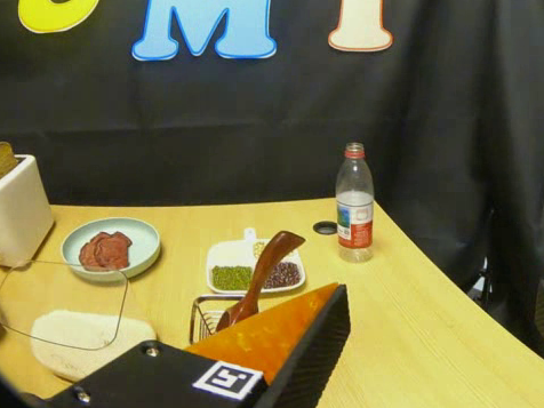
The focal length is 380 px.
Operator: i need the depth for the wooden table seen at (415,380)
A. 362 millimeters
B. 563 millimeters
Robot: A. 362 millimeters
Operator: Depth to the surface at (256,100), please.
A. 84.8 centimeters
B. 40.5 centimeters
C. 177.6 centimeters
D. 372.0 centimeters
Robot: A. 84.8 centimeters
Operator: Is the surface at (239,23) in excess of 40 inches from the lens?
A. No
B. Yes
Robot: A. No
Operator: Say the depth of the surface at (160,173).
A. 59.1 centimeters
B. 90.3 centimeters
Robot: B. 90.3 centimeters
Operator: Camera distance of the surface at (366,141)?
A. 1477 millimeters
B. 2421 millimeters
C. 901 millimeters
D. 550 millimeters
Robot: C. 901 millimeters
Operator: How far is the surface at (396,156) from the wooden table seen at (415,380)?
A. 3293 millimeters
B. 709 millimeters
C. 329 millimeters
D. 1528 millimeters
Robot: B. 709 millimeters
